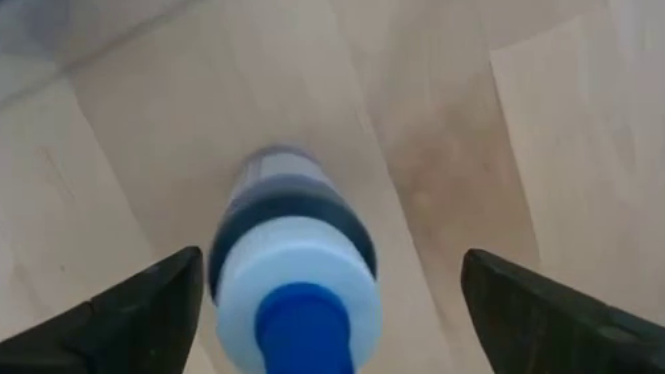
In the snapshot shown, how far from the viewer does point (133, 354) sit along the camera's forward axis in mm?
69

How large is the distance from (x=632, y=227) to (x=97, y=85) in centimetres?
21.6

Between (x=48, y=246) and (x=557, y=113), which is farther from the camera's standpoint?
(x=557, y=113)

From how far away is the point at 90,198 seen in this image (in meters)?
0.149

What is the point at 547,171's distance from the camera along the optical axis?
0.176 m

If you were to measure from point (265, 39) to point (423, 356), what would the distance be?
0.141m

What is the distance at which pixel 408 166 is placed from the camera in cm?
16.7

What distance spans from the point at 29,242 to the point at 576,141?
8.32 inches

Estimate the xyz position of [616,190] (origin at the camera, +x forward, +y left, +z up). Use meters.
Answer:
(0.183, -0.114, -0.002)

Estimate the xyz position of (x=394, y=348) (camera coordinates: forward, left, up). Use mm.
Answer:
(179, -25, -67)

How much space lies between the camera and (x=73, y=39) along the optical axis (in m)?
0.140

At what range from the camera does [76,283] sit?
0.153m

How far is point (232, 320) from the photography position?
7.2cm

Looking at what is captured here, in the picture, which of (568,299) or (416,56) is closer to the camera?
(568,299)

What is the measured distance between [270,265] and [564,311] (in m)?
0.051

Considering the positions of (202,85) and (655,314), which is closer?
(202,85)

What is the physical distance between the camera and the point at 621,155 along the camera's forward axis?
18.0 centimetres

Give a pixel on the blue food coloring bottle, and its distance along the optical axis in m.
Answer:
[297,296], 0.070 m
